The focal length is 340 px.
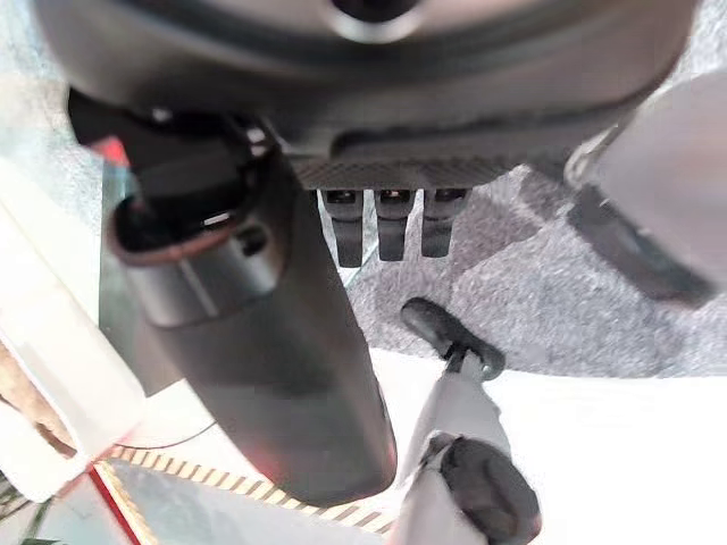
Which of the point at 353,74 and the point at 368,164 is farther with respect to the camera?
the point at 368,164

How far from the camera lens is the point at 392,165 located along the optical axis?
0.261 feet

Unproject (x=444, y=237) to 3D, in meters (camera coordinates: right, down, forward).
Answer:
(0.038, -0.020, 0.155)

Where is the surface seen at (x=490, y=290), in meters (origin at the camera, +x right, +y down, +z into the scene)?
(0.228, 0.016, 0.608)

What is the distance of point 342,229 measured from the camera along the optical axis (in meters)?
0.146

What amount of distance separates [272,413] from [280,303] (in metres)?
0.030

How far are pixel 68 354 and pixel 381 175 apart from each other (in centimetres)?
39.2

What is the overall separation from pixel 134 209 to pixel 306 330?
0.129 ft

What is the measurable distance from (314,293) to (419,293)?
598 millimetres

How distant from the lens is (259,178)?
0.202 ft

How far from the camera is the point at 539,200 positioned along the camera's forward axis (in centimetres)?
53.8

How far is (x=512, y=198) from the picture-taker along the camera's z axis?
552 millimetres

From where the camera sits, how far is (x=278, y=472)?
0.092 m

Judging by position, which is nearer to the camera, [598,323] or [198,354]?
[198,354]

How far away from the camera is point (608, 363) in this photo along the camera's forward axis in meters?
0.580

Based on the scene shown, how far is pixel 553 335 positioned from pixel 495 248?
0.185 meters

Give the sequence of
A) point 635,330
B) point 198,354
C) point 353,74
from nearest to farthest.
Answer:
point 353,74 → point 198,354 → point 635,330

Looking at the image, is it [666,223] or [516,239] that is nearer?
[666,223]

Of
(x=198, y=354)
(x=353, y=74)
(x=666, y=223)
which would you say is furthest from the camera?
(x=666, y=223)

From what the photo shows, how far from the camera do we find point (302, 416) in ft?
0.268

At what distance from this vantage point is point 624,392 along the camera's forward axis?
0.587 metres

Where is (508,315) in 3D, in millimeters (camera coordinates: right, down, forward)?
(262, 61, 611)

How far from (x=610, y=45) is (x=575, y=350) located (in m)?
0.658
